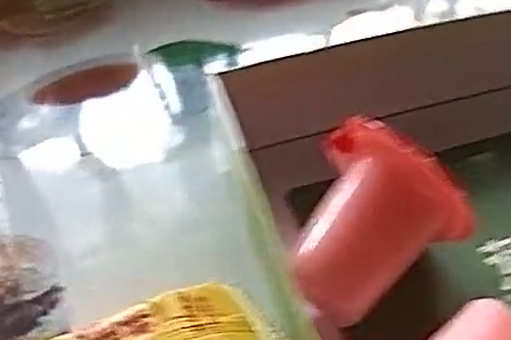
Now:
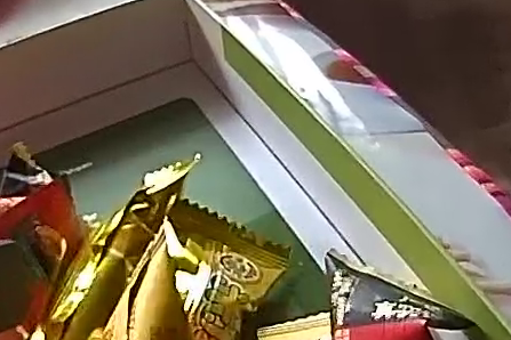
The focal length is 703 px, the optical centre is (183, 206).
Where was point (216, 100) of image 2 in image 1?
out of view
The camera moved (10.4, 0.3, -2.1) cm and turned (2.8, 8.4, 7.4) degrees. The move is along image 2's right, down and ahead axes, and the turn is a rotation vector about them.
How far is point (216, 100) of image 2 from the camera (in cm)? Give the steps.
Match in image 1: out of view, so can't triangulate
Depth by eye ≈ 26.3 cm
